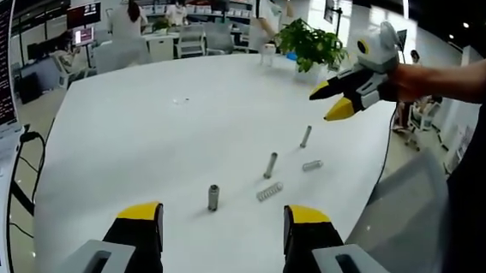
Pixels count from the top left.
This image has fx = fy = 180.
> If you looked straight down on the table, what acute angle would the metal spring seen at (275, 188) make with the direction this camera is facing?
48 deg
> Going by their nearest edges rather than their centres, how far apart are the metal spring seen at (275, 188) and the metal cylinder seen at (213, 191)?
0.07 m
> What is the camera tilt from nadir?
54 deg
